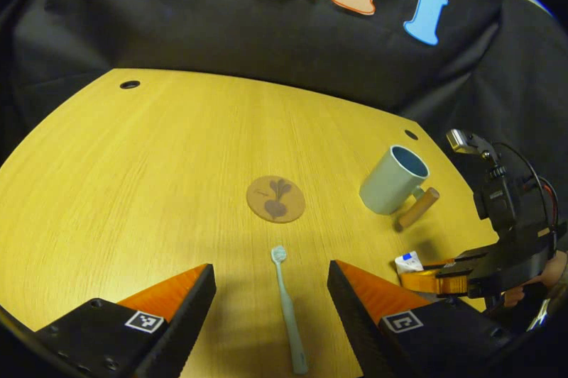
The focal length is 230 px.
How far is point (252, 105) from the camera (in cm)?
50.2
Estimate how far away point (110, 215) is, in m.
0.21
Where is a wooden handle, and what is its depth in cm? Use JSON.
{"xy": [430, 197], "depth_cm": 24.1}
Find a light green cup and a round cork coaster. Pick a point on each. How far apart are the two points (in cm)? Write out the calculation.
Light green cup: at (392, 183), depth ≈ 28.8 cm
Round cork coaster: at (275, 198), depth ≈ 30.0 cm
Gap across the image ≈ 16.5 cm
Depth gap = 30.0 − 28.8 = 1.2 cm
Straight-line distance = √(gap across the image² + depth gap²) = √(16.5² + 1.2²) = 16.5 cm
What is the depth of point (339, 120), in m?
0.56
